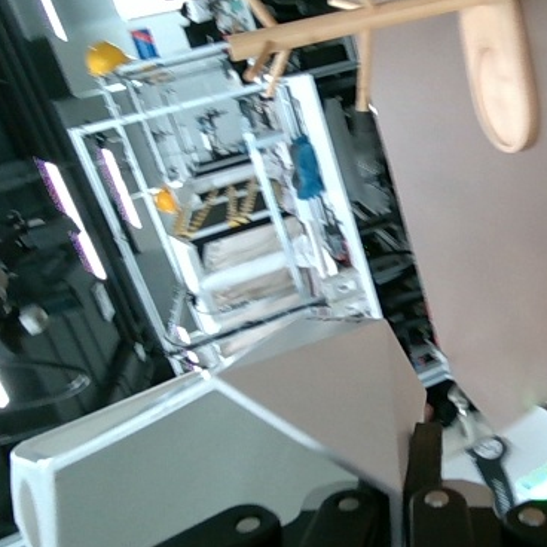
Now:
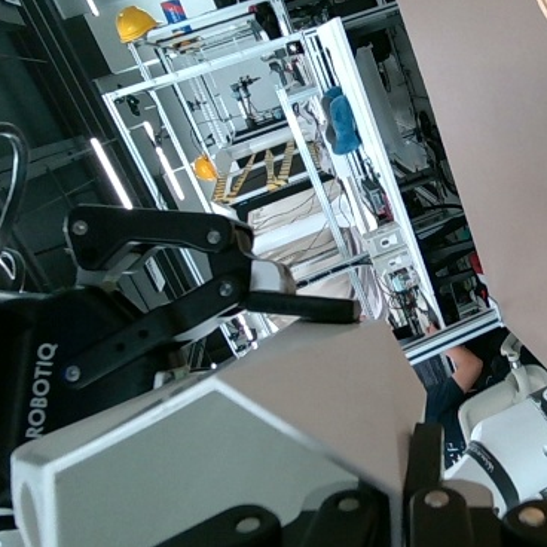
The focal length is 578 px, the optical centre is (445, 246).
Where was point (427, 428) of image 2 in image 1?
on the gripper
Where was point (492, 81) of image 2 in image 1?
[446, 167]
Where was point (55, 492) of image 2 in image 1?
moved
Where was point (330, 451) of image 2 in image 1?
moved
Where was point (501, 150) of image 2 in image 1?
[452, 226]
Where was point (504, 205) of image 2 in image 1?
[453, 273]
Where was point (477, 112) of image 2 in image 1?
[433, 189]
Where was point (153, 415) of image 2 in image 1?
moved
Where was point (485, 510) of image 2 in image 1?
on the gripper
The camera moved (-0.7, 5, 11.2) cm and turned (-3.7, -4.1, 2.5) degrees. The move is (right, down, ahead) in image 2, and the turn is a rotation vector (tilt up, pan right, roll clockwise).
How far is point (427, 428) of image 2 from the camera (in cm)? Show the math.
Same point in image 1: it moves with the camera, so can't triangulate
Depth ≈ 15.5 cm
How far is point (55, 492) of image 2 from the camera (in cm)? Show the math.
Same point in image 1: it moved, so can't triangulate
Depth ≈ 13.5 cm
